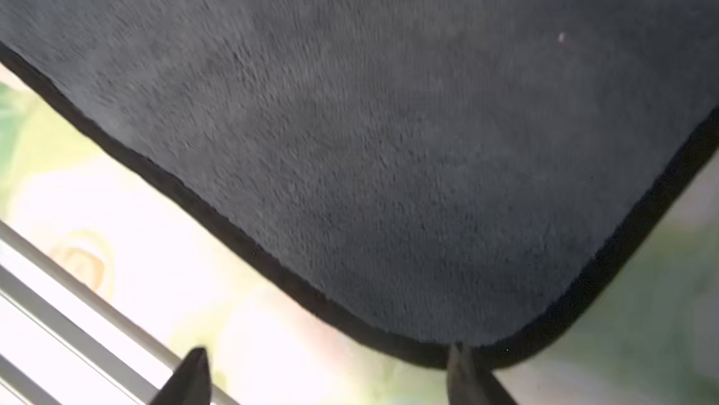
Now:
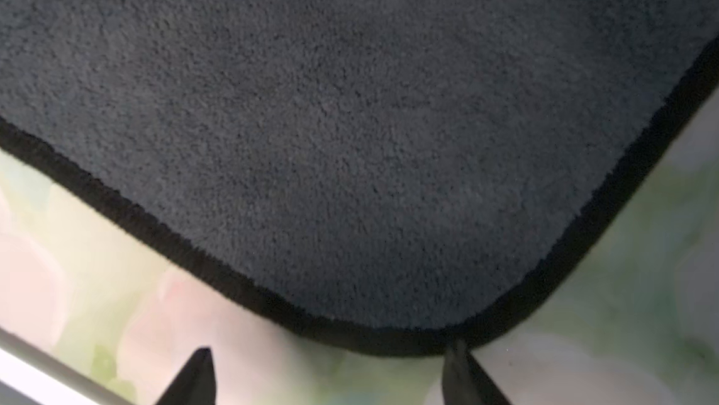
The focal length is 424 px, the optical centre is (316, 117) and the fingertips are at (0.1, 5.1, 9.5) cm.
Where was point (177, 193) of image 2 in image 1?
[270, 222]
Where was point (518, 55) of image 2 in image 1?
[538, 127]
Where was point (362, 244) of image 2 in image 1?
[412, 271]
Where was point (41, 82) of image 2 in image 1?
[180, 135]
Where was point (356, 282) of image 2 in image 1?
[407, 302]
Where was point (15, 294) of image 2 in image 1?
[143, 293]
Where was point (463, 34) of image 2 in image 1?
[494, 110]
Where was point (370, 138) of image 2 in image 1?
[420, 187]
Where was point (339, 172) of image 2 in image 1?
[395, 212]
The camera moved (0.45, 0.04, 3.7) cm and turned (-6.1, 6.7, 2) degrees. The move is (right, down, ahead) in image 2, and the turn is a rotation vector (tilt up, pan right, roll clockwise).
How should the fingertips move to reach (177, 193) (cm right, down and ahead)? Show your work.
Same point in image 1: (270, 222)
Lens distortion: small
With the camera's turn undone = (270, 222) rotated by (6.1, -6.7, -2) degrees = (223, 179)
Parallax in x = 223 - 177 = 46 px
Pixels from centre = 223 - 316 = -93 px
Depth = (focal length * move right - pixels from centre * move ahead) / parallax = (424 * 0.45 - (-93) * 3.7) / 46 = (190.8 - (-344.1)) / 46 = 534.9 / 46 = 11.6 cm
Right of the camera ≈ -3.8 cm
Down from the camera ≈ 1.9 cm
Offset = (right, down, depth) - fingertips = (-3.8, 1.9, 11.6) - (0.1, 5.1, 9.5) = (-3.9, -3.2, 2.1) cm
Between the fingers? no
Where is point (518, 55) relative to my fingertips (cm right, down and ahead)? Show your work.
Same point in image 1: (538, 127)
Lens distortion: small
With the camera's turn undone = (538, 127) rotated by (6.1, -6.7, -2) degrees = (478, 76)
Parallax in x = 478 - 518 = -40 px
Pixels from centre = 478 - 316 = 162 px
Depth = (focal length * move right - pixels from centre * move ahead) / parallax = (424 * 0.45 - 162 * 3.7) / (-40) = (190.8 - 599.4) / (-40) = -408.6 / (-40) = 10.2 cm
Right of the camera = (x - centre x) * depth / focal length = (518 - 316) * 10.2 / 424 = 4.9 cm
Down from the camera = (y - centre y) * depth / focal length = (55 - 117) * 10.2 / 424 = -1.5 cm
Offset = (right, down, depth) - fingertips = (4.9, -1.5, 10.2) - (0.1, 5.1, 9.5) = (4.8, -6.6, 0.7) cm
Between the fingers? no
